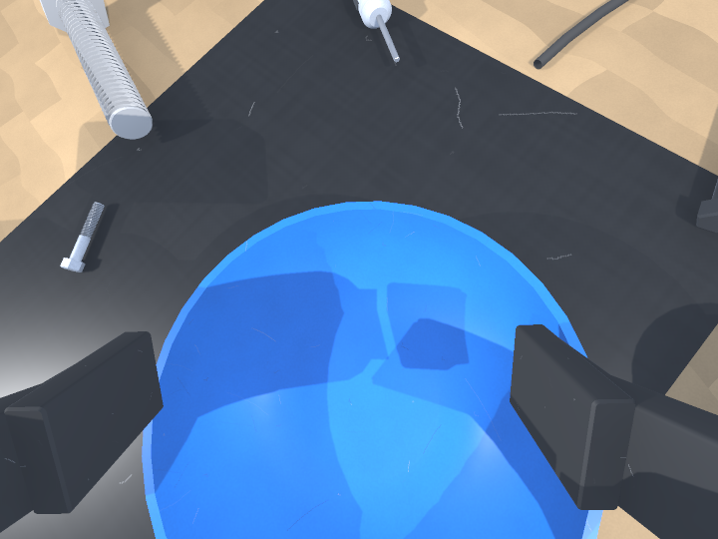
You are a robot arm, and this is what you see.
How much distance separates the camera from the bowl @ (355, 388)?
approximately 0.142 metres

Tell me how far into the scene the spot at (65, 353) sits, measured from the camera.
approximately 0.170 metres

how far away is the screwdriver @ (377, 18) from the camera in this shot
approximately 0.188 metres

distance the screwdriver @ (377, 18) and the bolt @ (83, 241)
approximately 0.185 metres

